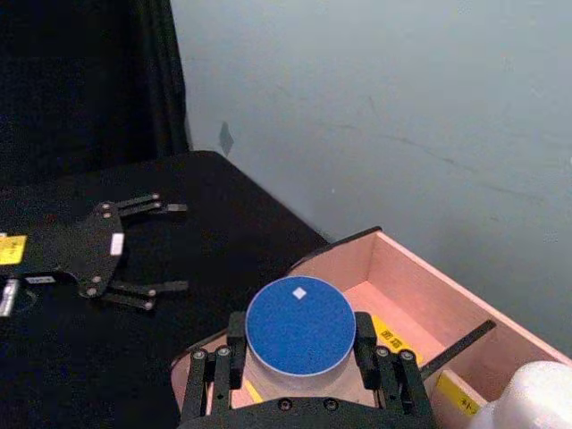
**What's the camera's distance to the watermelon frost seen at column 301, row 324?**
5.9 in.

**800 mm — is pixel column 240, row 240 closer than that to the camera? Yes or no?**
Yes.

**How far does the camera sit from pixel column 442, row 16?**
11.2 in.

